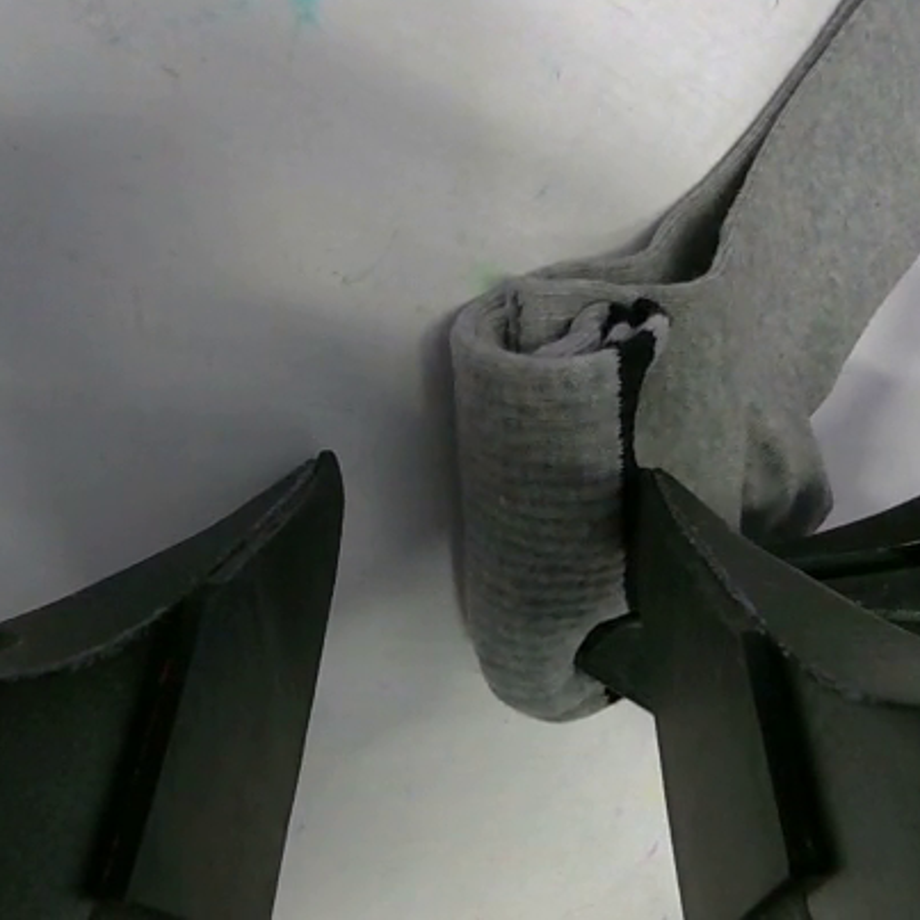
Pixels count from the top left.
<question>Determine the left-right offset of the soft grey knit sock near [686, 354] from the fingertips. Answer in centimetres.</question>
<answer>3.7 centimetres to the right</answer>
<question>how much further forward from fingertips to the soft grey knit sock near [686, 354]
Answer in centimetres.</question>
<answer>3.2 centimetres</answer>
